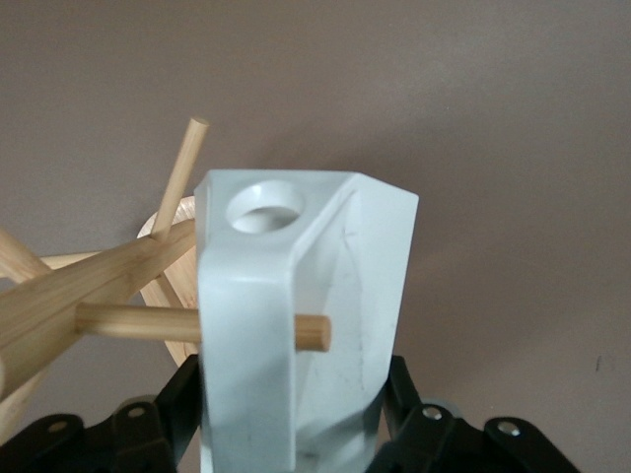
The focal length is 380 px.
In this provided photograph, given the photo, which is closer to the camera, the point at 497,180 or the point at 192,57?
the point at 192,57

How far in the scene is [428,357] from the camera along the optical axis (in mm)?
423

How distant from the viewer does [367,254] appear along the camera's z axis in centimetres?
14.5

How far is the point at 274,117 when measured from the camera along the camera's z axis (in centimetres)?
36.4

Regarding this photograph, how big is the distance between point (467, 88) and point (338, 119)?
14.0cm

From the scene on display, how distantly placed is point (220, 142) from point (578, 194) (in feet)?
1.29

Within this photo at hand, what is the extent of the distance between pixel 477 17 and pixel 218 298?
414 mm

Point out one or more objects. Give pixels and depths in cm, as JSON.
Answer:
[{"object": "peg", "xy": [138, 321], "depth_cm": 11.3}]

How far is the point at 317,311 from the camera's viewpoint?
13.4cm

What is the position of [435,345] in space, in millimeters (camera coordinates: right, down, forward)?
(129, 116, 422)

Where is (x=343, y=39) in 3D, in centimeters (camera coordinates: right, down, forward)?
(2.4, -19.3, 36.5)

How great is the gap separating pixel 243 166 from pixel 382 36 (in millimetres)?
185

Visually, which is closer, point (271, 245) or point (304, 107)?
point (271, 245)

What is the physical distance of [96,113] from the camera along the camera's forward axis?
1.114ft

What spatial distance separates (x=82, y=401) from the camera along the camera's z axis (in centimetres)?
37.0

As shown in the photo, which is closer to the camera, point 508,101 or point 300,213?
point 300,213

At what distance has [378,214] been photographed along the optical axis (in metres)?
0.15

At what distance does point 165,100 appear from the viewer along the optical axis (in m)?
0.35
